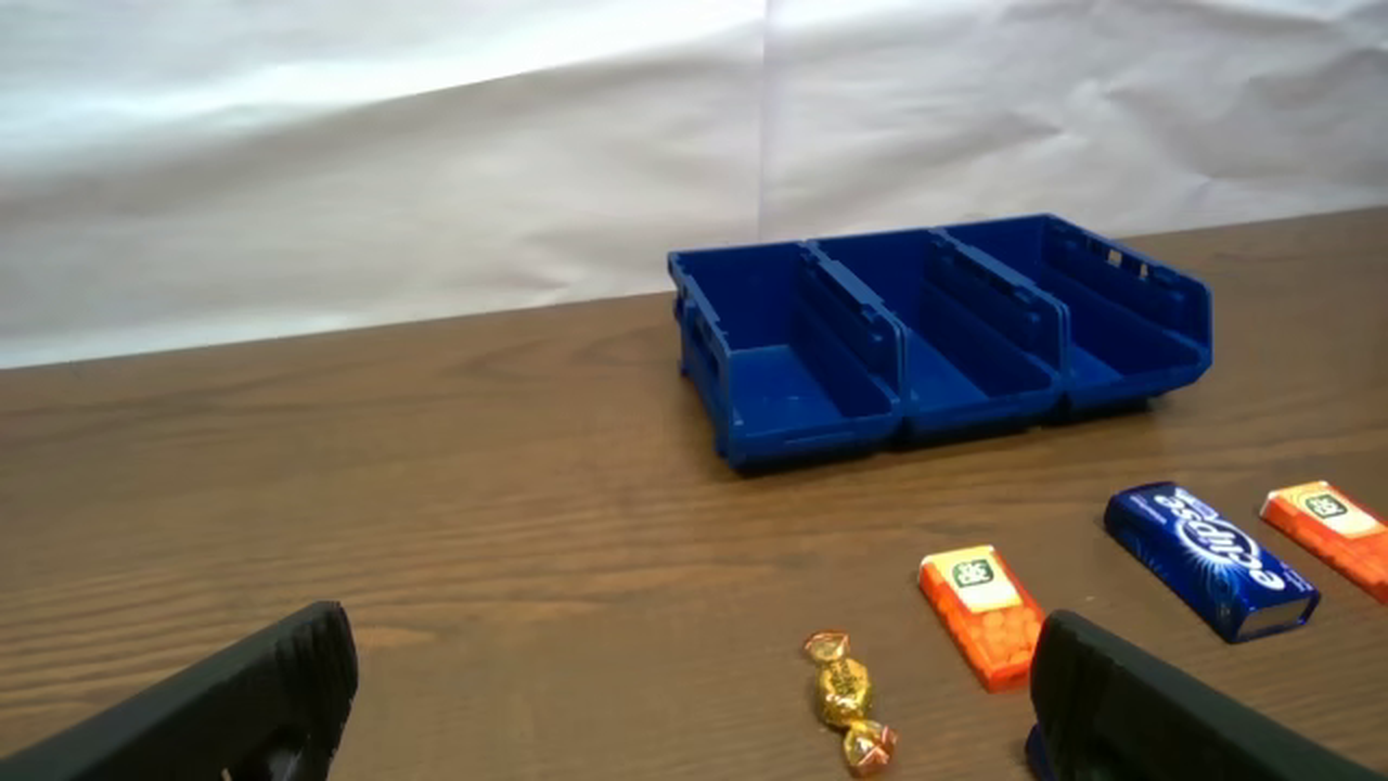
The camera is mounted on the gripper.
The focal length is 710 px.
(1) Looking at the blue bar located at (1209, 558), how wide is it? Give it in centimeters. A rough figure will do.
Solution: approx. 4 centimeters
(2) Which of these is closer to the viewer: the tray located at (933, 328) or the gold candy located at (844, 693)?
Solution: the gold candy
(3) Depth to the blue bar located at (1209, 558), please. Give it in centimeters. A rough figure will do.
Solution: approx. 30 centimeters
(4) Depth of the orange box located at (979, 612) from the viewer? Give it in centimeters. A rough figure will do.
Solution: approx. 30 centimeters
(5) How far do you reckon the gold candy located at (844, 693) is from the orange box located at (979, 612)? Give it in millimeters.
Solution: approx. 73 millimeters
